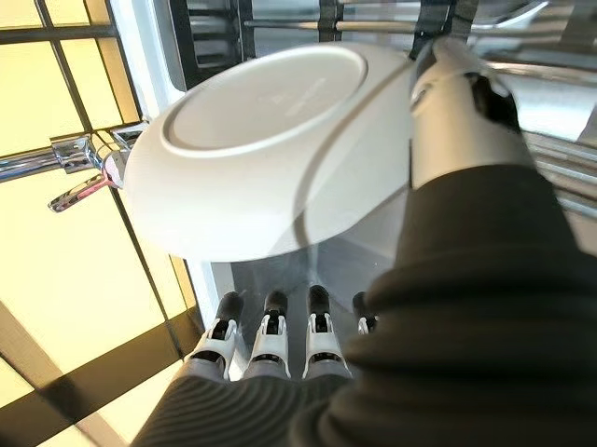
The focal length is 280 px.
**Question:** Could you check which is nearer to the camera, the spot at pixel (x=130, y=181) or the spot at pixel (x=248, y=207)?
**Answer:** The spot at pixel (x=248, y=207).

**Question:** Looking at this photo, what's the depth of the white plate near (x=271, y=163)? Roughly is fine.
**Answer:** 11cm.

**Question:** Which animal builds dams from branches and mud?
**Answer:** The beaver

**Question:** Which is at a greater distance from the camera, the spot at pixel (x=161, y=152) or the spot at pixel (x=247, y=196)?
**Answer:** The spot at pixel (x=161, y=152).

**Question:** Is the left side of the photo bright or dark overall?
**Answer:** It is mostly bright, with pale yellow panels crossed by darker lines.

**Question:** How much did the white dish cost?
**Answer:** I can't tell its price from the photo.

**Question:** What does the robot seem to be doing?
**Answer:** It seems to be handling a white dish over a sink or rack area.

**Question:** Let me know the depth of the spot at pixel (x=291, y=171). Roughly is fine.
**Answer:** 11cm.

